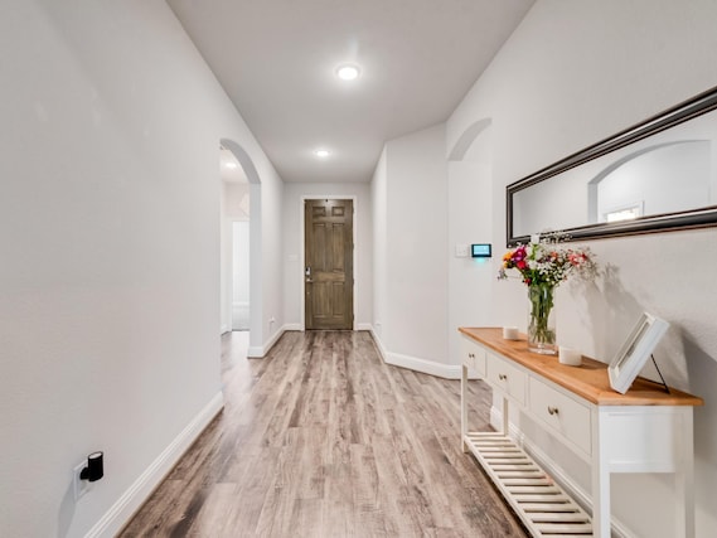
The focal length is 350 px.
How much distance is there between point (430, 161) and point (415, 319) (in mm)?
1730

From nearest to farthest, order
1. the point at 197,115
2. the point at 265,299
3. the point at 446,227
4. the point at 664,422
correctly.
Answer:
the point at 664,422, the point at 197,115, the point at 446,227, the point at 265,299

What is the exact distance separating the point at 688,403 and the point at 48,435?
1.98m

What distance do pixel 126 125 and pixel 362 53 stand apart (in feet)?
5.32

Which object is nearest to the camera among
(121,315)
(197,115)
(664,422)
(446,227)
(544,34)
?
(664,422)

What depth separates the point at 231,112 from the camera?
10.0 ft

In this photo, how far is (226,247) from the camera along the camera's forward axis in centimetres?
601

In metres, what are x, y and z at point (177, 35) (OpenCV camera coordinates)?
(-1.08, -1.38, 2.01)

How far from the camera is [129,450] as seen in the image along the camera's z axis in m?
1.53

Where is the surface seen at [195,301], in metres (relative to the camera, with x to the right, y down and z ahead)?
(-1.10, 0.22, 2.29)

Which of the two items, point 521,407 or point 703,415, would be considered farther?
point 521,407

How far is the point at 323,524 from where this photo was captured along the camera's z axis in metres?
1.54

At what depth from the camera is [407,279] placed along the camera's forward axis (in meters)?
3.99

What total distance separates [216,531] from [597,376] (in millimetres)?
1673

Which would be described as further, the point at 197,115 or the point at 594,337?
the point at 197,115

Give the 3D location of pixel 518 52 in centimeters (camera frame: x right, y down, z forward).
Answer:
(98, -133, 220)

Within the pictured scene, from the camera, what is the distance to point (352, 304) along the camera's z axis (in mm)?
6259

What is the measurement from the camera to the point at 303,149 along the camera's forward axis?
440 cm

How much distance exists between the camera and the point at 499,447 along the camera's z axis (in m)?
2.09

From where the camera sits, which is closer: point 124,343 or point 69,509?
point 69,509

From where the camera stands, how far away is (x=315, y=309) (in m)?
6.26

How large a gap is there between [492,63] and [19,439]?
126 inches

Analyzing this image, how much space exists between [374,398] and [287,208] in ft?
13.4
